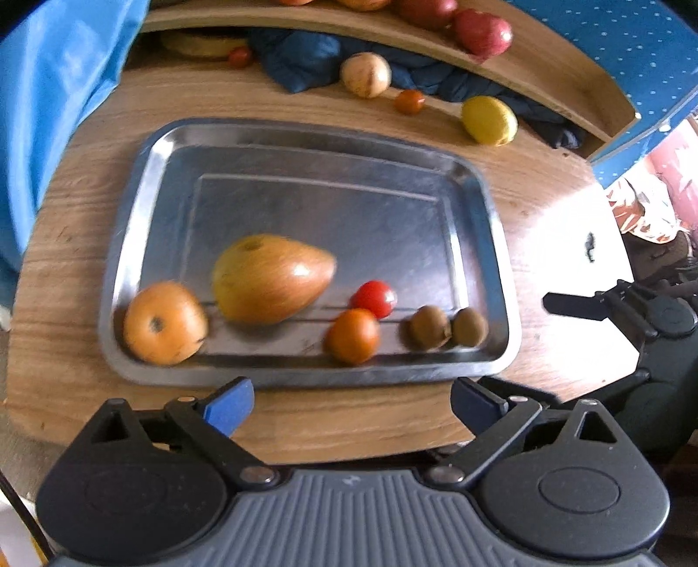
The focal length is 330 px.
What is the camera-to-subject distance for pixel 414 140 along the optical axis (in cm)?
28.7

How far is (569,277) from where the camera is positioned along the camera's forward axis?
300 millimetres

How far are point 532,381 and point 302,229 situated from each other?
9.20 inches

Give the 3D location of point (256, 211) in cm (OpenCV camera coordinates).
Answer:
(-6.9, -6.7, 22.3)

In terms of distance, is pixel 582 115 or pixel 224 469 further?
pixel 582 115

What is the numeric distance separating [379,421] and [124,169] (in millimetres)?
280

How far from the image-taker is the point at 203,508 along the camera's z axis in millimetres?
44

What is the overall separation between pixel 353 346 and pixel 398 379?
0.041 m

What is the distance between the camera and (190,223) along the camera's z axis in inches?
8.18

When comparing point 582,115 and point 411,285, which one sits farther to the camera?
point 582,115

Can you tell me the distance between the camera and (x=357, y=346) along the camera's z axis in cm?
18.7

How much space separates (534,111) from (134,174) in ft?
1.557

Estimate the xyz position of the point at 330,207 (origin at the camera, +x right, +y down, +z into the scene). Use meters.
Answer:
(-0.015, -0.073, 0.240)

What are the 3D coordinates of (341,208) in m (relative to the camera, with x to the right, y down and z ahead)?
(-0.007, -0.073, 0.242)

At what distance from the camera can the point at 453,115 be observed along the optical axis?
1.041 ft

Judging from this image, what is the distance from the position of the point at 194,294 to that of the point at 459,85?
1.174 ft

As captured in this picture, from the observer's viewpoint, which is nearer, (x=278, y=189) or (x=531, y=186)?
(x=278, y=189)

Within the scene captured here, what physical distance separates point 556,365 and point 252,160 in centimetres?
32.9

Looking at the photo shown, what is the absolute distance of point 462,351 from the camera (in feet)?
0.777

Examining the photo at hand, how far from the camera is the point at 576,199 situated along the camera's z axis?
34.6 cm

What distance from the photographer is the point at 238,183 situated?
0.224 meters

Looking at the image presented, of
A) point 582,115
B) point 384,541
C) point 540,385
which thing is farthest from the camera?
point 582,115

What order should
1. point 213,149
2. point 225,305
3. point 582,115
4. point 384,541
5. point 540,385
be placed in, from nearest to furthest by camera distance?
point 384,541, point 225,305, point 213,149, point 540,385, point 582,115
